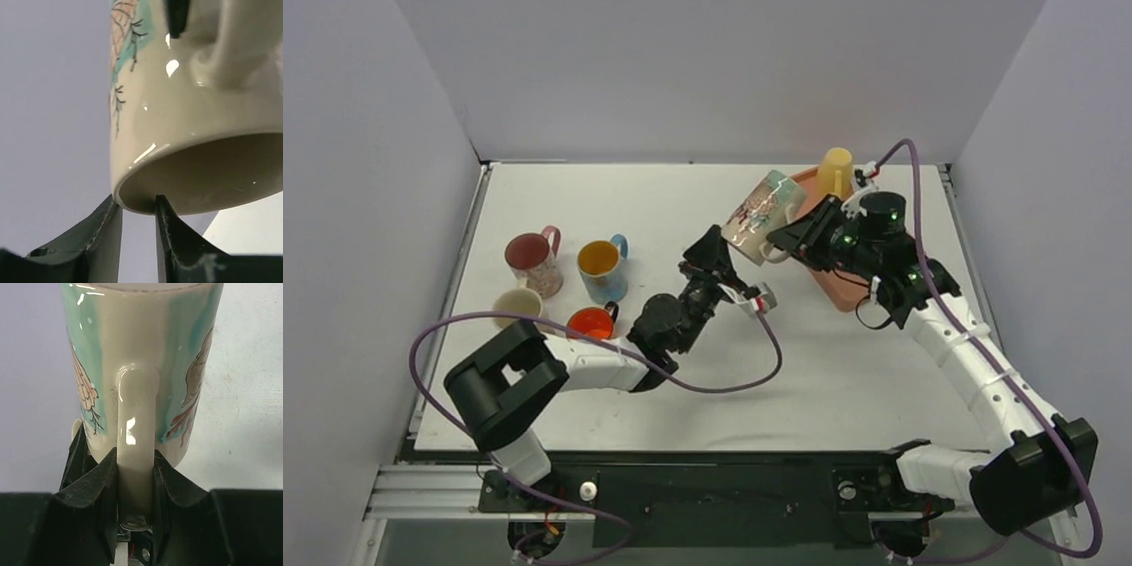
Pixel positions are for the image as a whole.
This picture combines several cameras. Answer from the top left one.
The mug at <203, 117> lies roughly 0.07 m from the fingertips.
